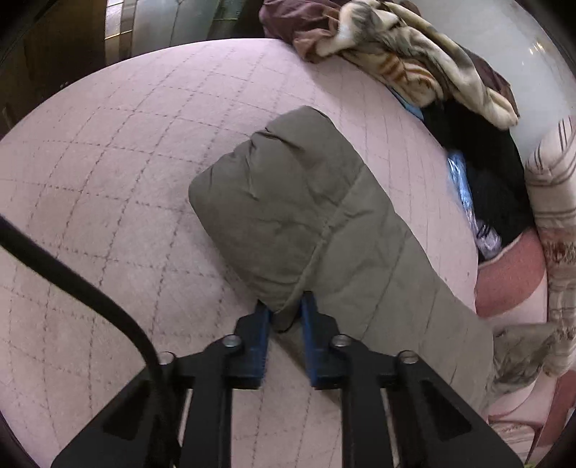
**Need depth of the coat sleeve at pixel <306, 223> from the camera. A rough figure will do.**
0.12 m

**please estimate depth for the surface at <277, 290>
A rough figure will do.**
0.11 m

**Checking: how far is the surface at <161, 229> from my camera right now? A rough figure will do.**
0.11 m

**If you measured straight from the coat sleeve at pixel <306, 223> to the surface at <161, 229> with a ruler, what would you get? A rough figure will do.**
0.08 m

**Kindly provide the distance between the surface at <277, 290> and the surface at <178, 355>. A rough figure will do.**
0.07 m

